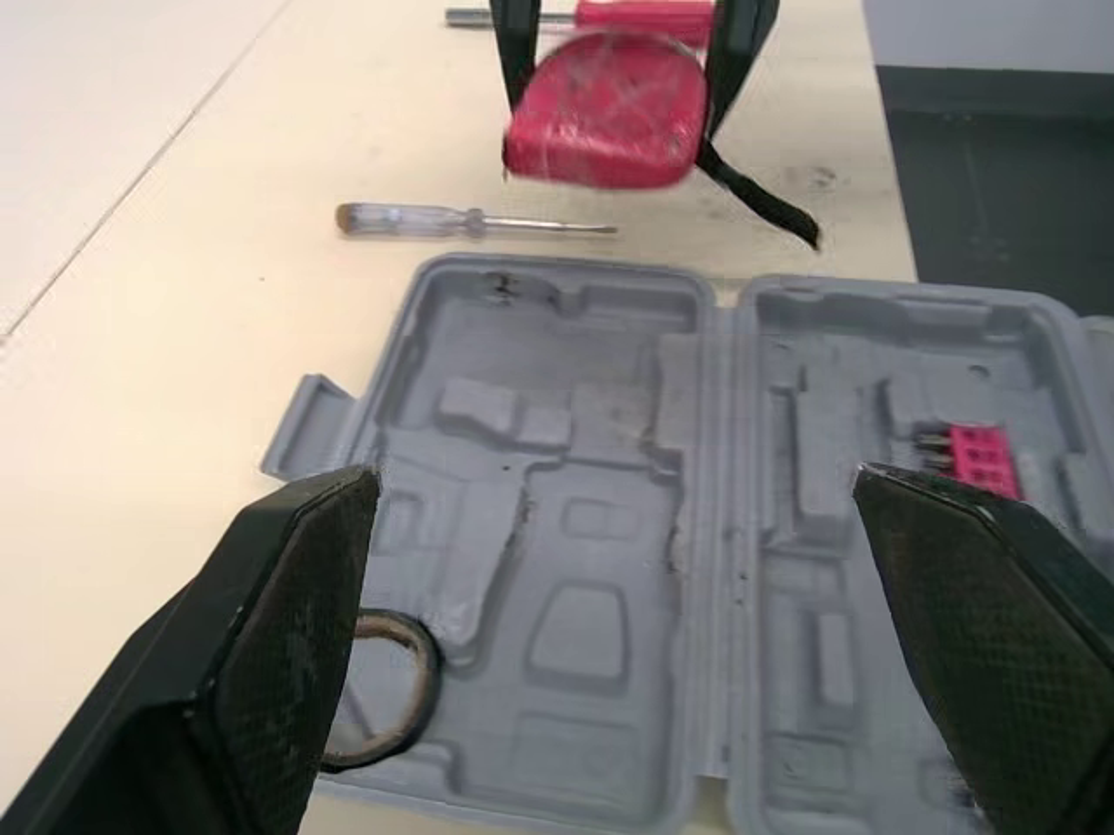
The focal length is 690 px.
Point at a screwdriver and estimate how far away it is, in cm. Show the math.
Position in the image: (357, 218)
Endpoints: (336, 217), (614, 226)
Size in pixels = √((614 − 336)² + (226 − 217)²) = 278 px
Real size ≈ 13.0 cm
Distance = focal length × real size ÷ size in pixels = 690 × 13.0 ÷ 278 = 32.3 cm
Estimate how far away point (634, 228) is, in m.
0.308
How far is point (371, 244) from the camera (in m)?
0.314
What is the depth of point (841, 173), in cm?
32.2
